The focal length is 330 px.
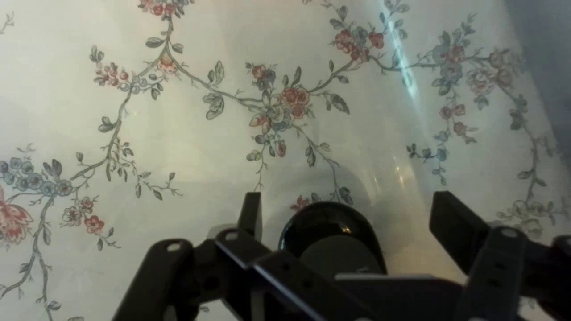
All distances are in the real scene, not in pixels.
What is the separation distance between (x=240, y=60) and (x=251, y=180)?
0.070 metres

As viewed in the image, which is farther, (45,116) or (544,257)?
(45,116)

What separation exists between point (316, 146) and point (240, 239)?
88 millimetres

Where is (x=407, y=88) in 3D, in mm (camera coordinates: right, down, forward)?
(69, -43, 190)

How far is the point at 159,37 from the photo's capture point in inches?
7.45

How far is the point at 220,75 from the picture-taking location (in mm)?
189

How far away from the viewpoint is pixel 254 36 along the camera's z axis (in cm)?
19.2

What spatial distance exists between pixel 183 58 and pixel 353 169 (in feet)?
0.383

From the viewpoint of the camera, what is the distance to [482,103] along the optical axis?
186mm

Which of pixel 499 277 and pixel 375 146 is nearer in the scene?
pixel 499 277

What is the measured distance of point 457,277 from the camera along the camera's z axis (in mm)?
180

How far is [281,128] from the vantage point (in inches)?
7.37

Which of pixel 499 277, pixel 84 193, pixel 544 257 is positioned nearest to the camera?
pixel 499 277

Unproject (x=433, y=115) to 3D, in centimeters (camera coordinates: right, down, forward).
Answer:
(8.4, -2.7, 18.8)

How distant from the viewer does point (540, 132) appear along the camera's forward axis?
0.185 meters

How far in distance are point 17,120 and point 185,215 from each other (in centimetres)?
10.7

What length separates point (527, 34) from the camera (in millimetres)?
189

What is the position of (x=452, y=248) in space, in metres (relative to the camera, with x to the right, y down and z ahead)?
(0.072, 0.037, 0.142)

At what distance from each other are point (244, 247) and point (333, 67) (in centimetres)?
12.5

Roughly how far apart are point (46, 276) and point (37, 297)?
1.1cm

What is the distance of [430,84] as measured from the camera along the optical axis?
189mm

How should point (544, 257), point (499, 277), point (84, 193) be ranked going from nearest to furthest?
1. point (499, 277)
2. point (544, 257)
3. point (84, 193)
